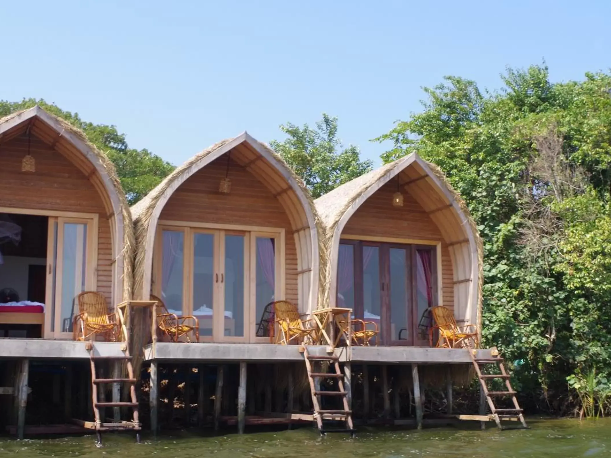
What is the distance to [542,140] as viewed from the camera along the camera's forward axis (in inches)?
766

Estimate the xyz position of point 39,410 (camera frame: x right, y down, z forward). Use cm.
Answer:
(-441, 301, 1520)

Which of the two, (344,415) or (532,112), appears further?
(532,112)

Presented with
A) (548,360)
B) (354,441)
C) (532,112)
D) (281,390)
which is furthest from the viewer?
(532,112)

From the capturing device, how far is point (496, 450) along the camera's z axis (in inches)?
461

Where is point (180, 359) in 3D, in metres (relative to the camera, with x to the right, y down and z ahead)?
(-1.68, 1.75, 12.38)

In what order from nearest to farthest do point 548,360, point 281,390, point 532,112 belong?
point 281,390
point 548,360
point 532,112

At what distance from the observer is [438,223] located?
16.2 meters

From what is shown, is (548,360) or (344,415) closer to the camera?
(344,415)

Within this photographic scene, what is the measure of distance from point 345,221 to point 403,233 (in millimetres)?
2067

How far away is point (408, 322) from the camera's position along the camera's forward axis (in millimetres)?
15874

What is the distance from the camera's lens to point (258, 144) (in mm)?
14059

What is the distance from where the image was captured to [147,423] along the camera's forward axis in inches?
588

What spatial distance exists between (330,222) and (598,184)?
25.5 feet

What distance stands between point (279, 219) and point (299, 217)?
539 millimetres

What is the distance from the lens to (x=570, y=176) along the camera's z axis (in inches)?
759

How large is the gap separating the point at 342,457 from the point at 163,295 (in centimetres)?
451

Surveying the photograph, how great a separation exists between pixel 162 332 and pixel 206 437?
1.86 metres

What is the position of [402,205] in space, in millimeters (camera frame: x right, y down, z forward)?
(1642, -403, 15871)

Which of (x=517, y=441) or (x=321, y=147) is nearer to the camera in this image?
(x=517, y=441)

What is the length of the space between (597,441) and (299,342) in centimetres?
451

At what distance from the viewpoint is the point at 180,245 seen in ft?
47.2

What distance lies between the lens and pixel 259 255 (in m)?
14.8
